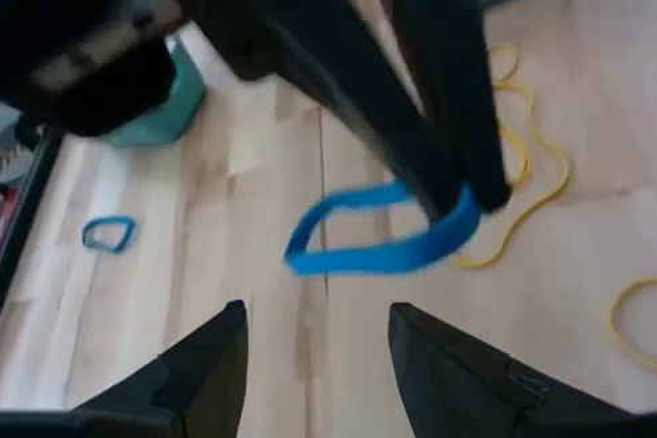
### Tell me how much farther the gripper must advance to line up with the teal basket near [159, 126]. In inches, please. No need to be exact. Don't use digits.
thirteen inches

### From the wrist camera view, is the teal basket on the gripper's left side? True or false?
true

